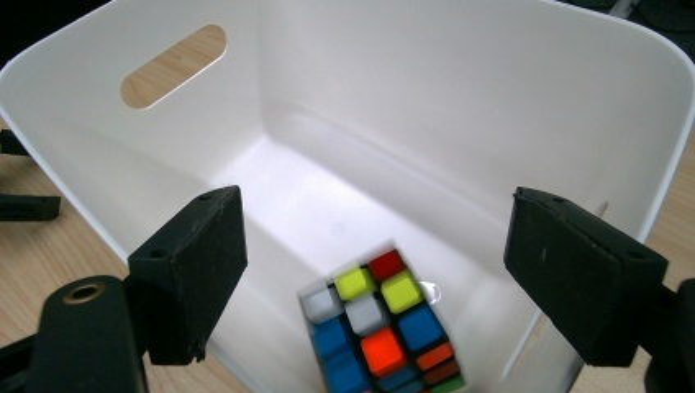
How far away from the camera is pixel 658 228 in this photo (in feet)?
0.797

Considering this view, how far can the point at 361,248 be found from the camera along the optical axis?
0.257 meters

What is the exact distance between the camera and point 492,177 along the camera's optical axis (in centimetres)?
24.0

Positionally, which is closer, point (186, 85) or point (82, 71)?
point (82, 71)

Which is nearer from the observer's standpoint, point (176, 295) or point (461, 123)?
point (176, 295)

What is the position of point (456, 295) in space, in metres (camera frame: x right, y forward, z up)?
(0.071, 0.232, -0.065)

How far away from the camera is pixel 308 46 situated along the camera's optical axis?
0.877 ft

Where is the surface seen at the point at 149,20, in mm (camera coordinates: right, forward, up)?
(-118, 211, 105)

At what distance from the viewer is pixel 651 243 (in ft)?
0.778

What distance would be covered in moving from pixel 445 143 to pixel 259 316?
0.570 feet

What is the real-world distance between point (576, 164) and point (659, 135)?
0.058 metres

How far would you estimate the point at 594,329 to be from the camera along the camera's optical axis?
0.228 ft

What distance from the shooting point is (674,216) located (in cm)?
24.6

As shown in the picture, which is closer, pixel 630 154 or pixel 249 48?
pixel 630 154

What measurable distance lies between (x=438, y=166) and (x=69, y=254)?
0.301 m

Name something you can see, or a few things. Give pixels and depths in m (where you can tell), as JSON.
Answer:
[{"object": "white bin", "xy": [459, 99], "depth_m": 0.216}, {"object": "multicoloured puzzle cube", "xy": [381, 333]}]

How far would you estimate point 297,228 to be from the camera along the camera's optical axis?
0.272m

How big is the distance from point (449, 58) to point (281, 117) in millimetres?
168
